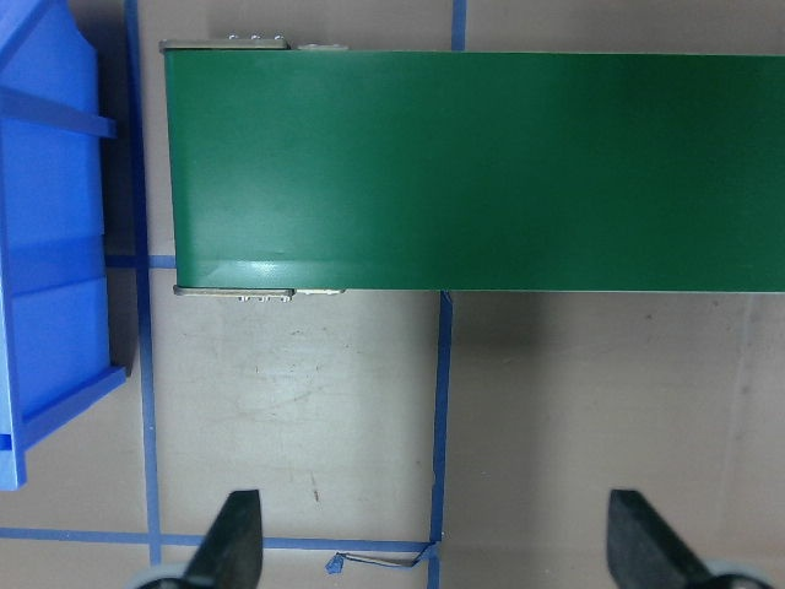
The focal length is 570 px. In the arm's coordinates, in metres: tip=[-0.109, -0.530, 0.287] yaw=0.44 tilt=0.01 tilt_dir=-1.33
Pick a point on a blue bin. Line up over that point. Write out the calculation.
Blue bin: pixel (55, 371)
Where the gripper would land: (414, 324)
Offset right in the image ≈ -0.242 m
Offset up in the image ≈ -0.013 m
Image right, in the arm's axes = (cos(yaw), sin(yaw)) = (cos(0.44), sin(0.44)) = (0.905, 0.426)
Image up, in the arm's axes = (-sin(yaw), cos(yaw)) = (-0.426, 0.905)
Move = offset right · image right + offset up · image up = -0.242 · (0.905, 0.426) + (-0.013) · (-0.426, 0.905) = (-0.213, -0.115) m
New position = tip + move = (-0.109, -0.530) + (-0.213, -0.115) = (-0.322, -0.645) m
Length of the move = √((-0.213)² + (-0.115)²) = 0.242 m
Already lined up (within 0.02 m)? 0.242 ≥ 0.02, so no
